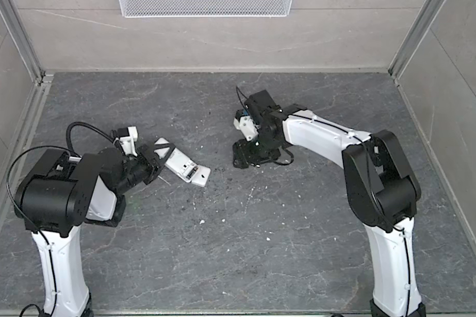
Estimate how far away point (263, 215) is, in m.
0.928
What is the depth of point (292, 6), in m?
0.935
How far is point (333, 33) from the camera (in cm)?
115.0
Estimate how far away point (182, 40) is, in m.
1.174
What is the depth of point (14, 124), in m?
1.153
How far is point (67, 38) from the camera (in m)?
1.156
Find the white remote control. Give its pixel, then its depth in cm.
(179, 162), 94.1 cm
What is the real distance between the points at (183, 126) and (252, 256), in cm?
40.4
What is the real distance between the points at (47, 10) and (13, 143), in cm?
40.4
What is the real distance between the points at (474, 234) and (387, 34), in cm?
59.5
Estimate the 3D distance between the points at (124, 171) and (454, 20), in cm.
94.6
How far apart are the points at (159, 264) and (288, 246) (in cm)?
30.0
